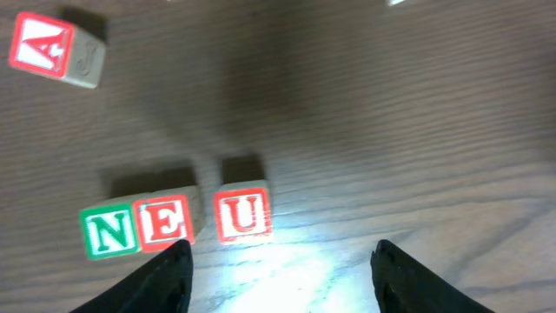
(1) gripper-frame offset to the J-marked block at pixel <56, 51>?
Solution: 11.7 cm left / 5.7 cm up / 8.5 cm forward
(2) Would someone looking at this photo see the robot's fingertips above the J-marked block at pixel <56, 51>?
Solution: no
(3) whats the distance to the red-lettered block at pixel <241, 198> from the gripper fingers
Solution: 6.5 cm
